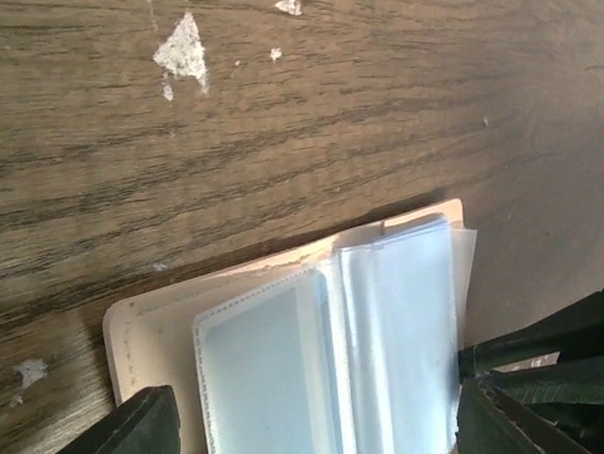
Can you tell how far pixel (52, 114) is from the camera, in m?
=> 0.098
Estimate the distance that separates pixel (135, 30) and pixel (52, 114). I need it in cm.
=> 2.8
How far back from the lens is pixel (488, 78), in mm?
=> 248
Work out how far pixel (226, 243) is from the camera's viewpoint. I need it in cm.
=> 13.0
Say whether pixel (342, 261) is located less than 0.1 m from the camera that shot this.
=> No.
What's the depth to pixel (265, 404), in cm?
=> 12.8
